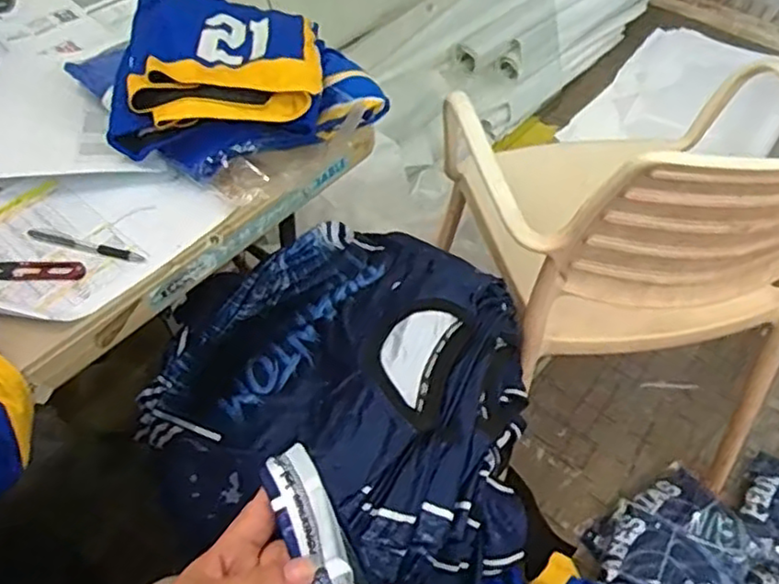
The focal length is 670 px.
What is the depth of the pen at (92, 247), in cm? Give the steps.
Edge pixels: (27, 232), (145, 260)
True span across the line of sight ≈ 12.7 cm
Span in pixels = sqrt((145 - 27)^2 + (260 - 232)^2) = 121 px
Depth = focal length * true span / span in pixels = 670 * 12.7 / 121 = 70.3 cm
